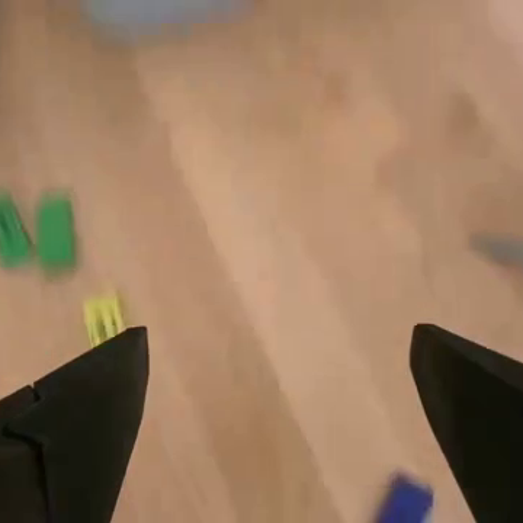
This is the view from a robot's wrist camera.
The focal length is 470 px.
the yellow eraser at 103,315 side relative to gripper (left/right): left
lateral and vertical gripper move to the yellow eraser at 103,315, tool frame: left: 0.085 m, down: 0.066 m
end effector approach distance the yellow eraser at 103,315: 0.146 m
